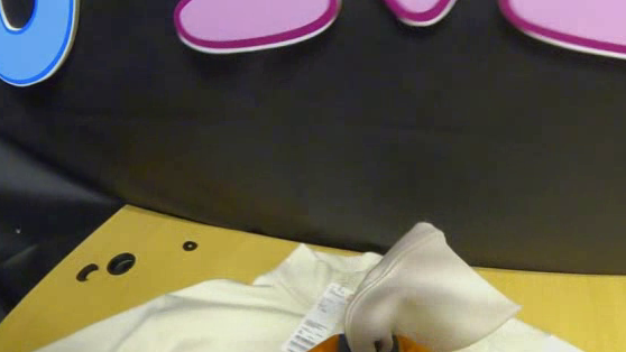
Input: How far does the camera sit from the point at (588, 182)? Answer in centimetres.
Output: 25.1
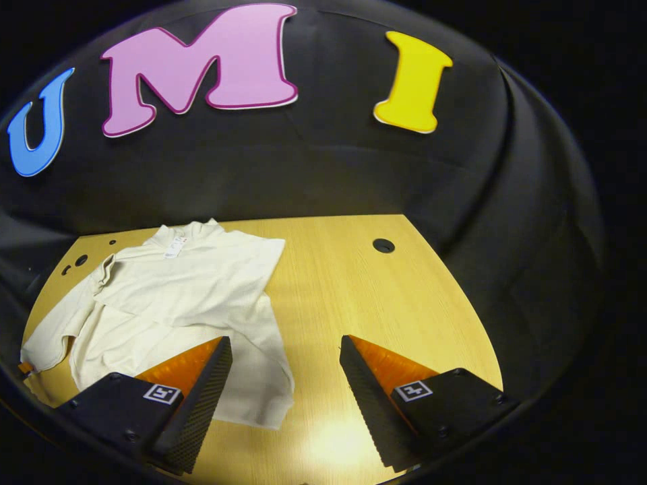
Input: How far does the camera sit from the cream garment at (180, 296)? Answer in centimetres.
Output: 31.4
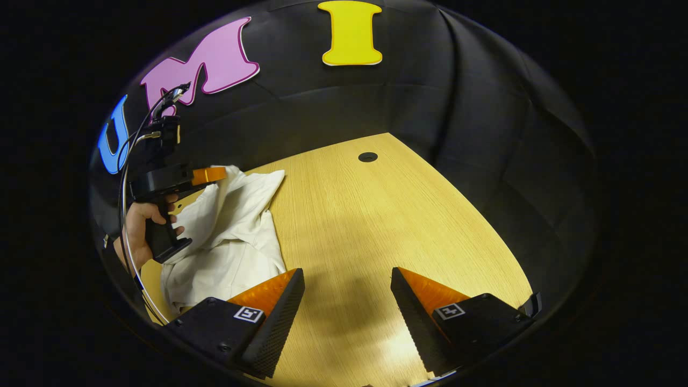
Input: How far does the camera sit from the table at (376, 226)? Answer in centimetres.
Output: 30.4
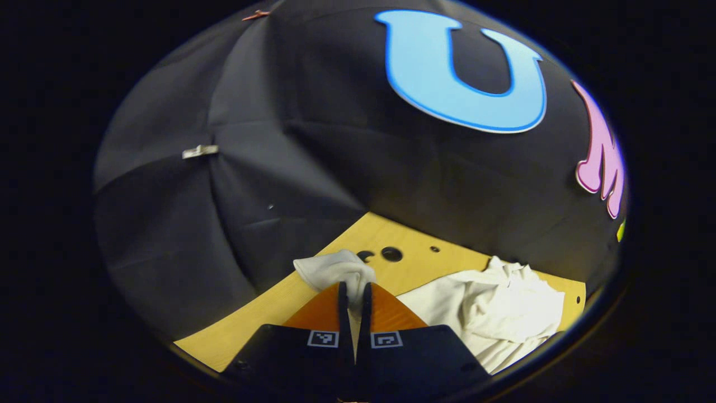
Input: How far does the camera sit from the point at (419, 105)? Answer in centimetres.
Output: 23.0
